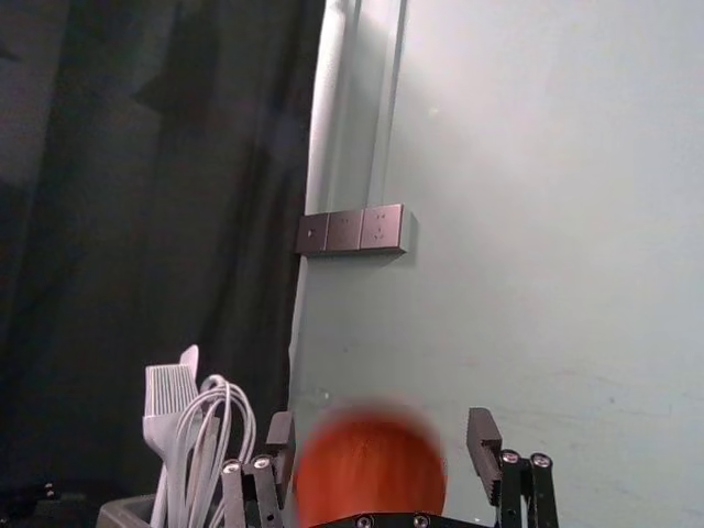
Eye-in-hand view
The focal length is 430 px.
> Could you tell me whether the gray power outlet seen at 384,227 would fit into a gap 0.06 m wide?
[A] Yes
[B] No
[B]
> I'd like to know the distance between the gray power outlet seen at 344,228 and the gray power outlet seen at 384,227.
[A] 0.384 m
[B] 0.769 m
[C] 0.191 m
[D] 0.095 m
[D]
